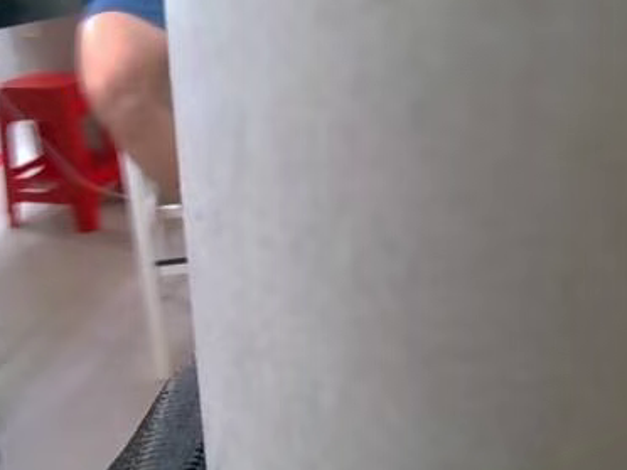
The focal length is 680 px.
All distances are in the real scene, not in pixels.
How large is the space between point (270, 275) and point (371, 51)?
0.018 meters

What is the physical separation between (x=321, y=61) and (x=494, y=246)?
0.019m

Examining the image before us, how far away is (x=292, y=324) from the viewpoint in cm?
5.2

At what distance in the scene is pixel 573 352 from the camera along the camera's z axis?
0.174 feet

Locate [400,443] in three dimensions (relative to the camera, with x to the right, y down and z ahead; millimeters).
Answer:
(7, 16, 50)

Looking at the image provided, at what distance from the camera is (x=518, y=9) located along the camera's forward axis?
0.160 feet

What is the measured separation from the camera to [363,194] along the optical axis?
52 millimetres

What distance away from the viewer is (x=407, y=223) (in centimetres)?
5.2

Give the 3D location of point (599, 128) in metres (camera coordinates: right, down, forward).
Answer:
(0.022, -0.008, 0.052)

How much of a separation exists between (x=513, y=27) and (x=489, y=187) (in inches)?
0.45

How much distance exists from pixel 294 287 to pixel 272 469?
0.014 m

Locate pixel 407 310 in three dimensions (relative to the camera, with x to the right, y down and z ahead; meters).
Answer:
(0.007, 0.006, 0.052)

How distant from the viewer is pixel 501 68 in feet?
0.163

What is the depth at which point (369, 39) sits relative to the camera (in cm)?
5.0

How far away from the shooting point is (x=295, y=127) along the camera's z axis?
53mm

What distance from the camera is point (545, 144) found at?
51 millimetres
